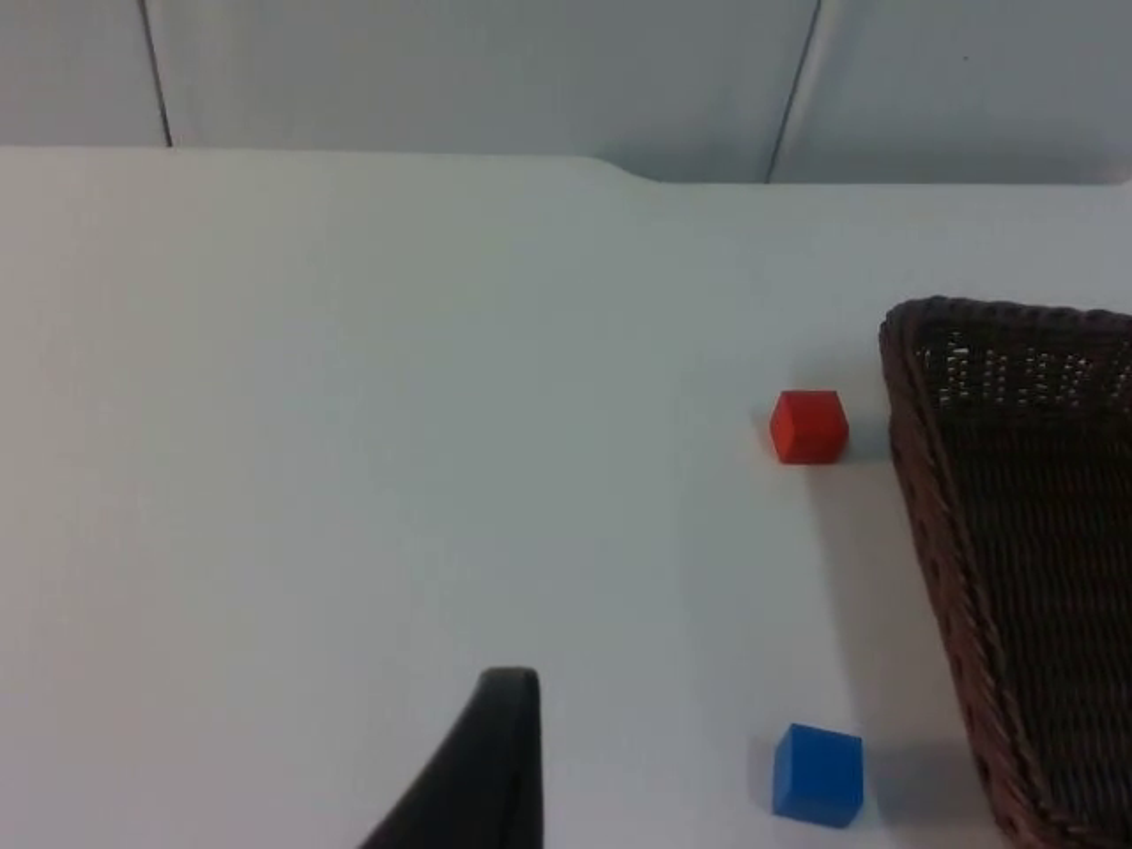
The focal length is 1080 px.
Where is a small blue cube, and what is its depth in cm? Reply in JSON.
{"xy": [818, 773], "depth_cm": 42.0}
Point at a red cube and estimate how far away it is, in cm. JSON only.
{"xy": [810, 427], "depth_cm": 54.3}
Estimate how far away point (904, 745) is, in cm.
46.4
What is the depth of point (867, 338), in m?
0.634
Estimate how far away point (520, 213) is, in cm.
67.7
